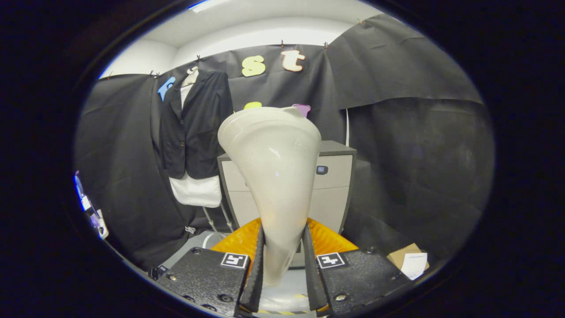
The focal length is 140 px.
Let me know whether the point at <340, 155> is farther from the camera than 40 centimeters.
Yes
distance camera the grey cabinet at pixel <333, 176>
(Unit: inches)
21.0 inches, roughly.
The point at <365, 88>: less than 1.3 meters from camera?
Yes
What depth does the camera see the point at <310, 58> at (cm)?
Roughly 90.3 centimeters from the viewpoint.
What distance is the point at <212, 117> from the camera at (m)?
The camera is 0.577 meters from the point at <212, 117>.
